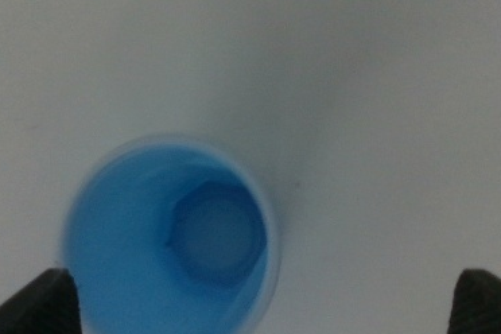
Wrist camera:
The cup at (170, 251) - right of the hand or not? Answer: no
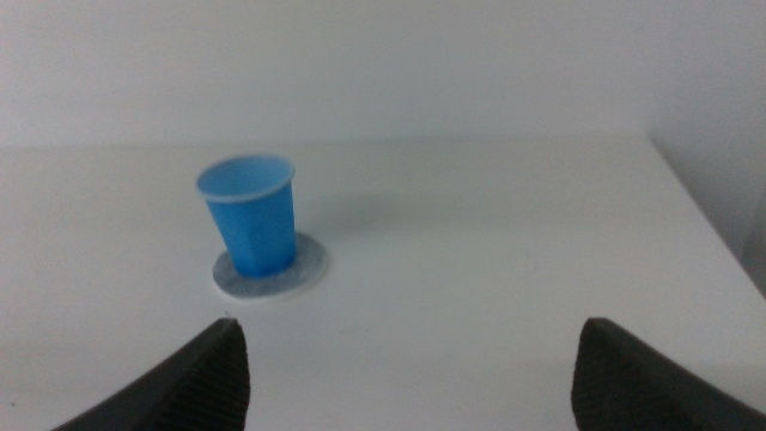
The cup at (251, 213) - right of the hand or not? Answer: no
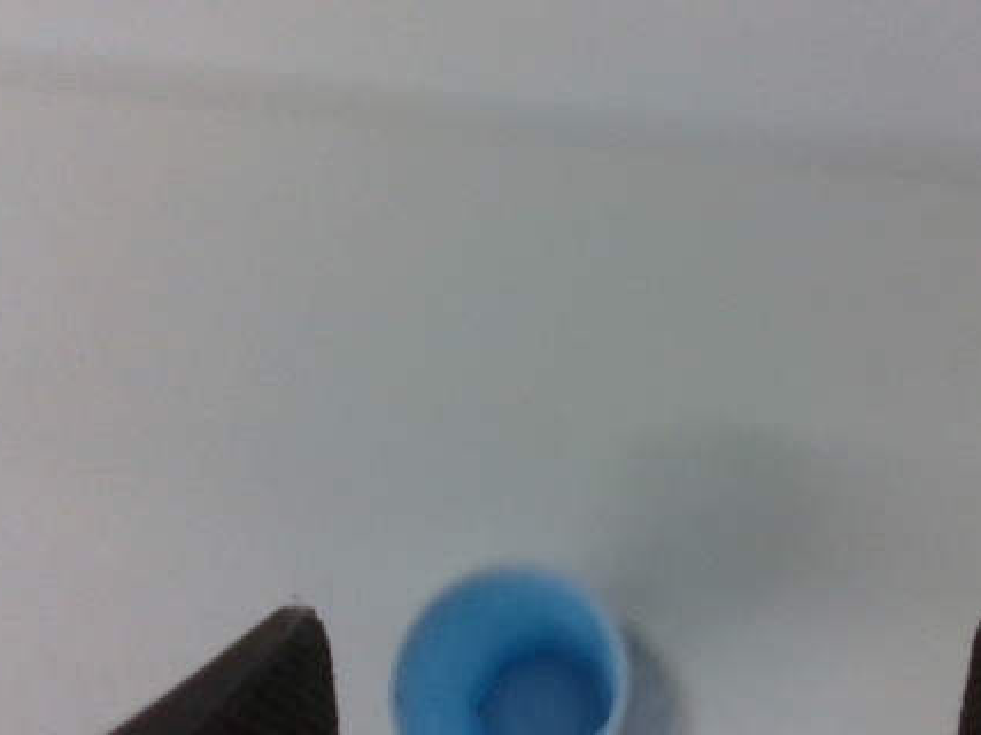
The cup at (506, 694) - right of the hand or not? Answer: no
